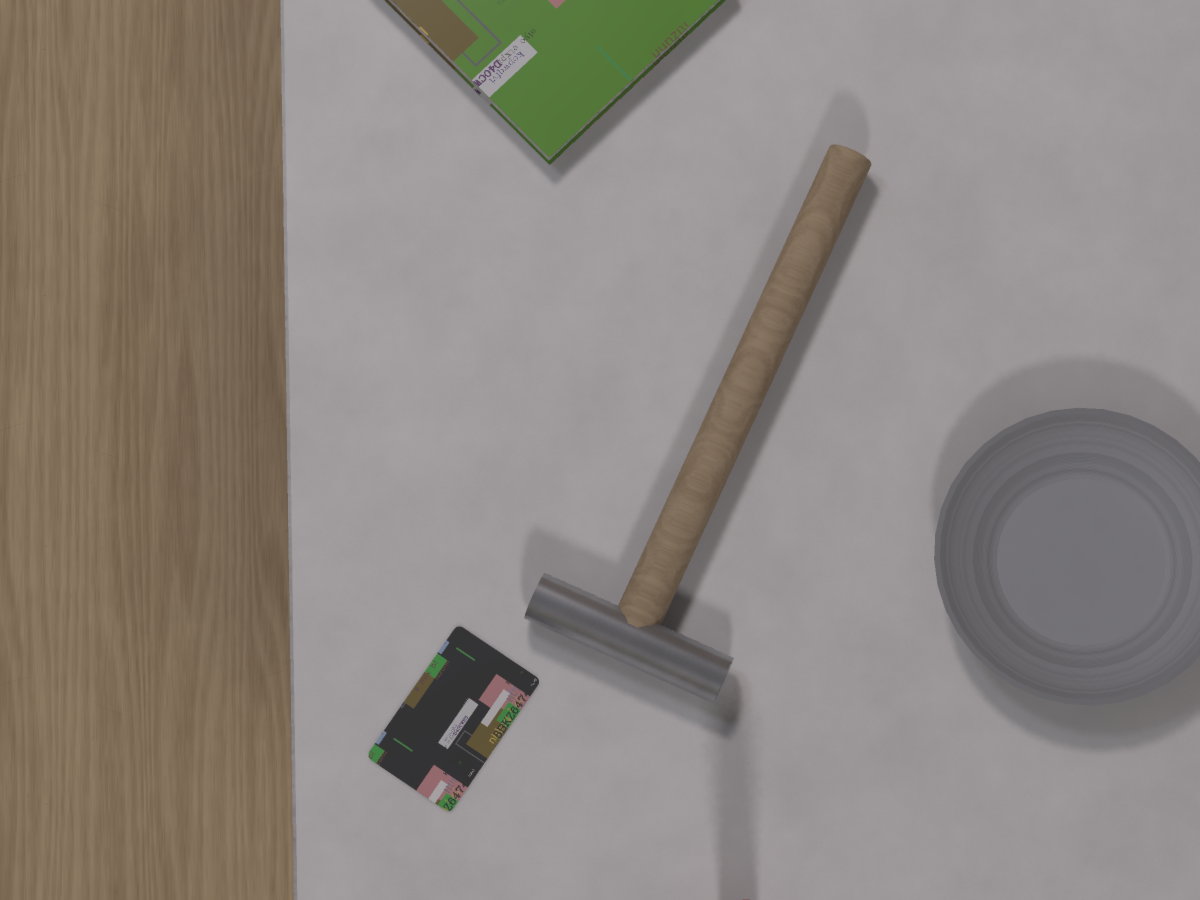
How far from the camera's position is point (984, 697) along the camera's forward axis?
232.1 centimetres

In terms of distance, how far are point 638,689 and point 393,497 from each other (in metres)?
0.167

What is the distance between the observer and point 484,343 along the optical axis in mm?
2359

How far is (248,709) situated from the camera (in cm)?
305.4

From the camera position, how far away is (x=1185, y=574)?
2326 mm

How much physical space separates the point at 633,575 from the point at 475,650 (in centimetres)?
9.4

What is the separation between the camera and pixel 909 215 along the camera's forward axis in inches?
93.49

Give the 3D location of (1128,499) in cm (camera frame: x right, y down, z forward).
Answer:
(28.3, 2.7, 233.9)

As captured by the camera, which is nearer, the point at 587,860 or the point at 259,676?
the point at 587,860

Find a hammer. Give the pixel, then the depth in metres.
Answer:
(709, 461), 2.320 metres

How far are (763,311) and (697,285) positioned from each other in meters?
0.046

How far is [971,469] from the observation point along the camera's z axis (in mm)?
2323

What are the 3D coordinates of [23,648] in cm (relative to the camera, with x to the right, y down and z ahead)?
(-40.4, 13.9, 306.2)

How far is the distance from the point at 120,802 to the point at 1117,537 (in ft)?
3.129

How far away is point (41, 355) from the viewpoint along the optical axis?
3.105m

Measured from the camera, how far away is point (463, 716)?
2317 millimetres

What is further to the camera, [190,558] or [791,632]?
[190,558]
